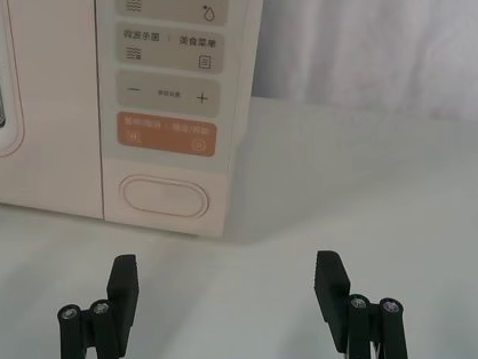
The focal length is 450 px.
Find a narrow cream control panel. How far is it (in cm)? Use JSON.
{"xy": [174, 34], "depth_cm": 23.2}
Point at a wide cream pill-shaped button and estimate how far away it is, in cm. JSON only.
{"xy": [166, 196], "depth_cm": 28.2}
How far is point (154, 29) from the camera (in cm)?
23.2
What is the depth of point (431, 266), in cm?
30.4
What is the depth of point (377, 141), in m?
0.444
